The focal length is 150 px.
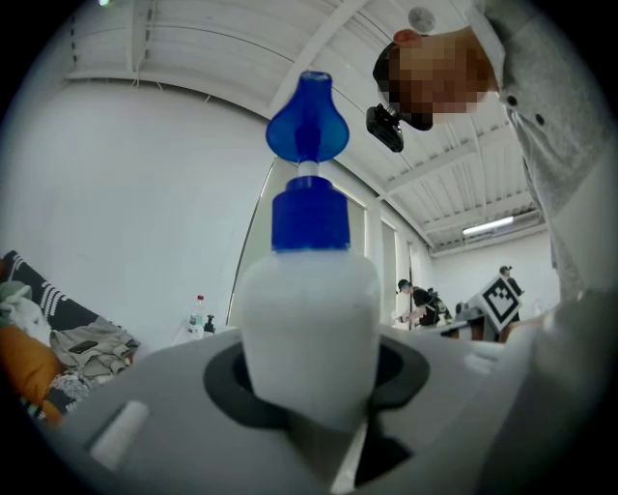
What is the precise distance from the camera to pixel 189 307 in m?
0.675

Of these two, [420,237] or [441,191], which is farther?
[420,237]

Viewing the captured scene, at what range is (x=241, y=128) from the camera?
1.117 m

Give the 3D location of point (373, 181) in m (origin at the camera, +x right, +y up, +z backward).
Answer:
(0.901, 0.948, -1.917)

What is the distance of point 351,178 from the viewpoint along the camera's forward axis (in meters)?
1.990

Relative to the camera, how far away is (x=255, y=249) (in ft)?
3.821

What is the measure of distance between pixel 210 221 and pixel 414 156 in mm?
2466

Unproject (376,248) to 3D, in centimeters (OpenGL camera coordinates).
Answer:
(89.9, -3.4, -191.4)

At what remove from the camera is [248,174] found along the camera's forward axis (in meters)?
1.081

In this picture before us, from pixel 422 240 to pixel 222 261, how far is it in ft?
14.381

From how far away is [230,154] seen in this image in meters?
1.012

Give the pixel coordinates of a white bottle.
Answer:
[307,329]

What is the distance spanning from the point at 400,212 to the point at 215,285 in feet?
9.626

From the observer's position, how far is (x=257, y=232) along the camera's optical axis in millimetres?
1204

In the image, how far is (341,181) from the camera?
1859mm

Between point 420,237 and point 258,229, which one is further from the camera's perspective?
point 420,237

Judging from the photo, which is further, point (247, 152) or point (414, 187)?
point (414, 187)

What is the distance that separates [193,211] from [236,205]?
0.977ft
